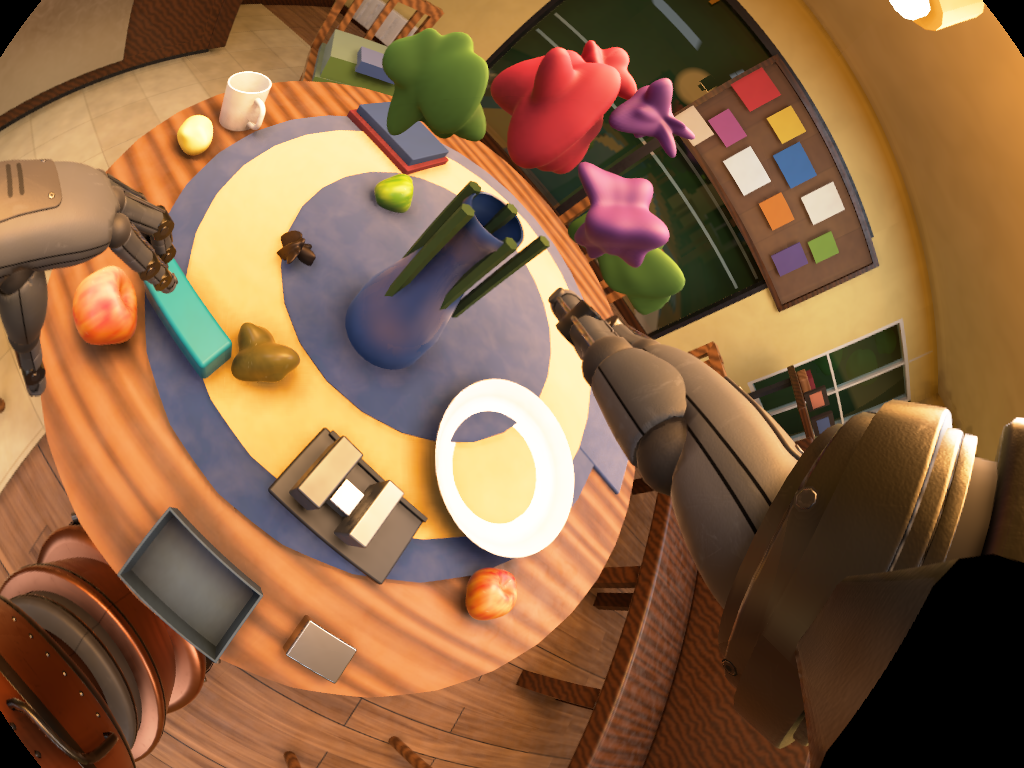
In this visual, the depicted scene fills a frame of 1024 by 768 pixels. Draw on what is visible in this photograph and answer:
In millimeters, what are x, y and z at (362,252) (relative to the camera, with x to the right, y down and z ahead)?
(-240, -211, 528)

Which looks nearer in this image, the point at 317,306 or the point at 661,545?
the point at 317,306

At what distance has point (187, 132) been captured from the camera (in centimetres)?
30.9

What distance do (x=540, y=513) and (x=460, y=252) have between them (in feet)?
1.449

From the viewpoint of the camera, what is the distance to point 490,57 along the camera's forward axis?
6.531ft

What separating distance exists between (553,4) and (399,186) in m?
2.565

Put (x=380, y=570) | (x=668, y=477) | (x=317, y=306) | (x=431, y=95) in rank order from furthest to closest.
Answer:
(x=317, y=306)
(x=380, y=570)
(x=431, y=95)
(x=668, y=477)

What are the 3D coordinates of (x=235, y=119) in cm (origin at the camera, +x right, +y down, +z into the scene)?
(-48.4, -46.3, 38.9)

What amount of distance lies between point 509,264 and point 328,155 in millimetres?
465

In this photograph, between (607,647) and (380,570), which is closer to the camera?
(380,570)

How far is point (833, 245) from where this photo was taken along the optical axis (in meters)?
1.781

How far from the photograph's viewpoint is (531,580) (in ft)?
1.829

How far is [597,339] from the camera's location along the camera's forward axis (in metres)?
0.113

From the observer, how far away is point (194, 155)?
13.93 inches

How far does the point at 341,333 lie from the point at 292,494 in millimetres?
228

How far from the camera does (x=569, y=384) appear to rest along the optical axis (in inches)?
30.96

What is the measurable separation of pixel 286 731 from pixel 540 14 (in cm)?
394.1

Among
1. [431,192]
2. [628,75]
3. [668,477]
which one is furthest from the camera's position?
[431,192]

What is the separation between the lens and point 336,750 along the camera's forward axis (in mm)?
659

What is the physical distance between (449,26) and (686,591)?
4.011 metres

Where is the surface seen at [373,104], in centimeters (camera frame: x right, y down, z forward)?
(-30.8, -62.2, 60.7)

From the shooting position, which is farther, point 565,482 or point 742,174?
point 742,174

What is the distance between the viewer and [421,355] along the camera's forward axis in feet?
1.678
